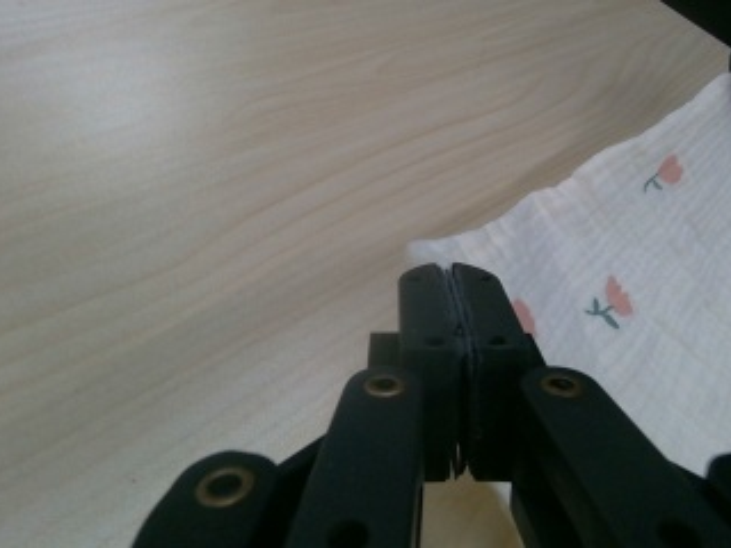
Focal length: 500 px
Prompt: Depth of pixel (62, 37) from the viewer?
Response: Roughly 22.7 cm

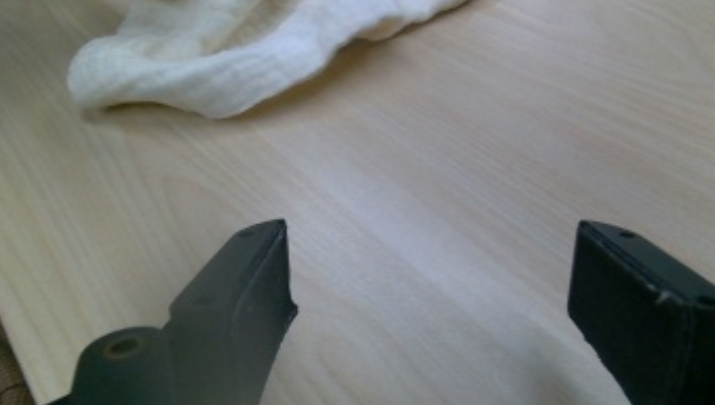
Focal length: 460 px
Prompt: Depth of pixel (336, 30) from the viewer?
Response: Roughly 18.9 cm

